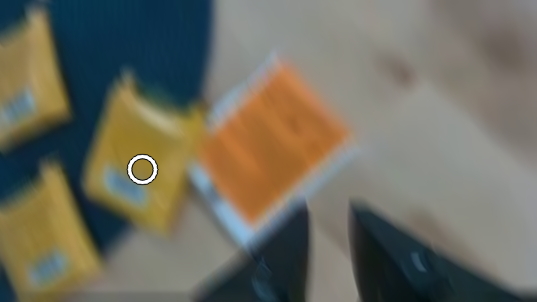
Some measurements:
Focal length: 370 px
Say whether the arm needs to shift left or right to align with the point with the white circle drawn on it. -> left
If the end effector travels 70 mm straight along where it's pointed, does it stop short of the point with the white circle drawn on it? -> yes
